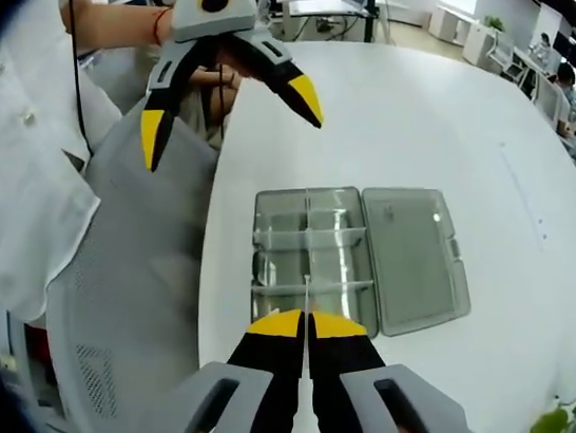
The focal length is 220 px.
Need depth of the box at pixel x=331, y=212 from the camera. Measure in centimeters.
27.2

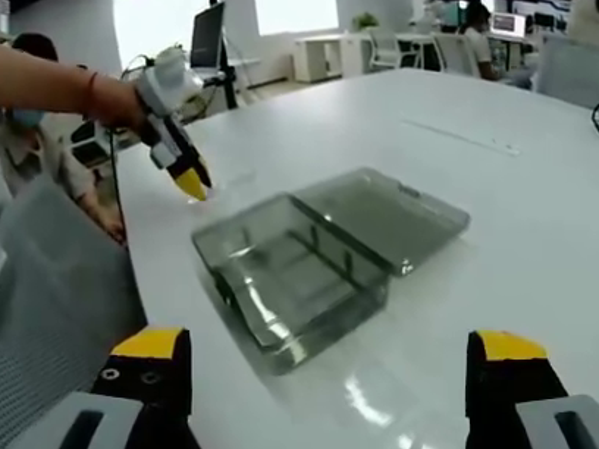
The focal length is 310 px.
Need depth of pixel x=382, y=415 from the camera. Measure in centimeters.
17.4

